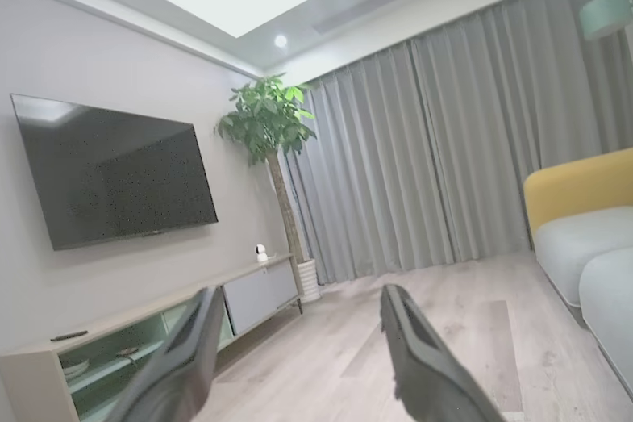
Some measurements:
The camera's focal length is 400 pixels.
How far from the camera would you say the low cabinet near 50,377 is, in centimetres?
147.2 cm from the camera.

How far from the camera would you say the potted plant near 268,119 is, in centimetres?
318.3 cm from the camera.

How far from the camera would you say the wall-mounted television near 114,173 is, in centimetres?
212.6 cm from the camera.

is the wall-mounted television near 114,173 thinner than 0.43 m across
No

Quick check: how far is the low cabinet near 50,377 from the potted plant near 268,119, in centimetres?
Somewhere around 244.6 cm.

